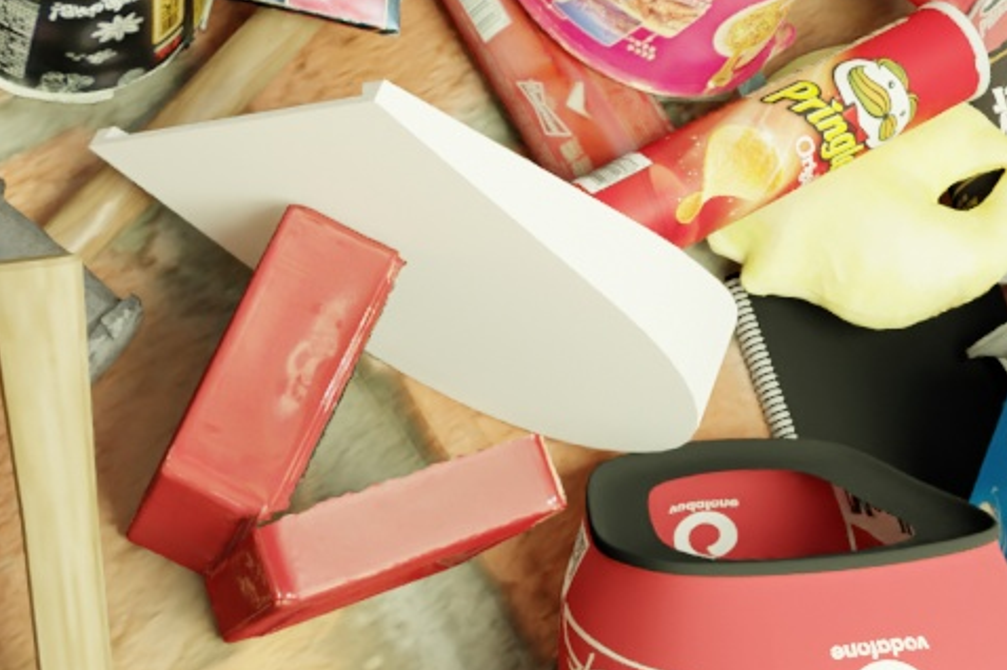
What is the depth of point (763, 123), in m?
0.872
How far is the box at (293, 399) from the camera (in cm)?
79.3
